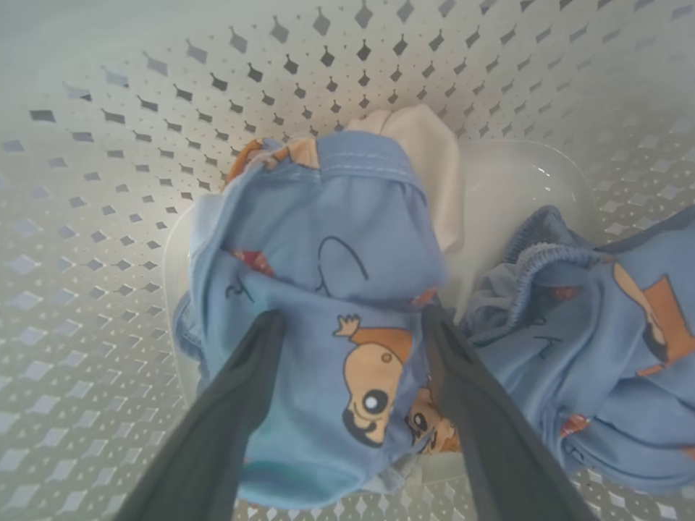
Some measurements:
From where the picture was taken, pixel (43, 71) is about 101 mm away.
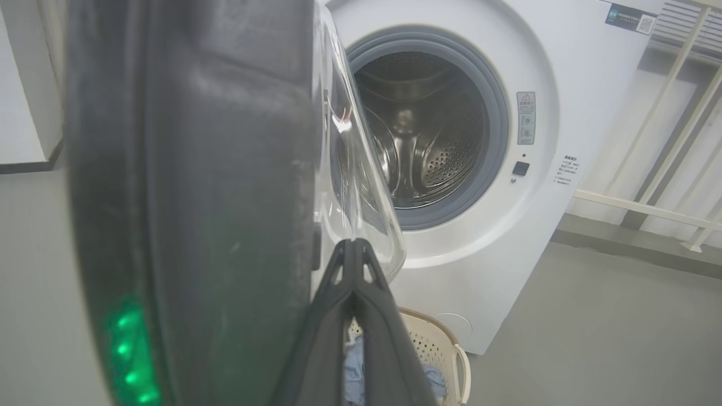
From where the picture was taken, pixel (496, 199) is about 506 mm away.
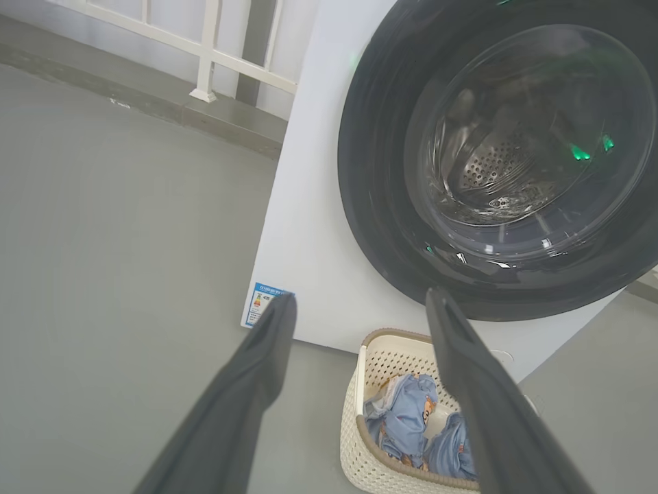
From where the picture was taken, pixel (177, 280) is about 700 mm away.
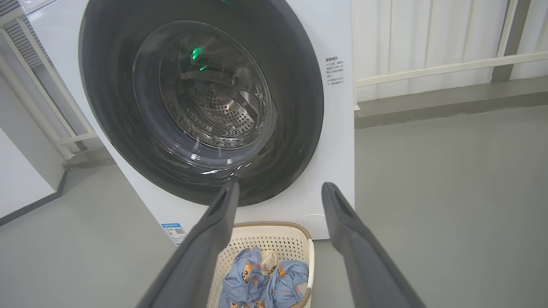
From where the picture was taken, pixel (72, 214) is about 1134 mm away.
